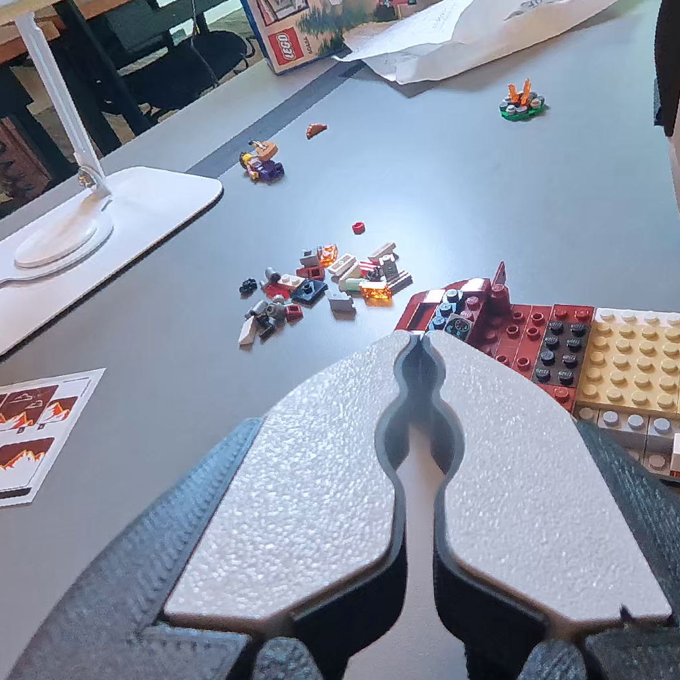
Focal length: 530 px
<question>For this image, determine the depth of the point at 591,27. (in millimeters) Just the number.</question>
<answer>465</answer>
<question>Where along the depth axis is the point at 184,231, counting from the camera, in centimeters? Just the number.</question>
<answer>41.8</answer>
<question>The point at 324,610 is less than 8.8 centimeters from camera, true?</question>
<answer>Yes</answer>
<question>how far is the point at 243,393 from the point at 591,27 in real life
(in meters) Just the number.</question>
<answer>0.459</answer>
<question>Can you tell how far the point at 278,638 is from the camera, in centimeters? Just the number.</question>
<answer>6.2</answer>
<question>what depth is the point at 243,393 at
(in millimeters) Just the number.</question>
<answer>265</answer>
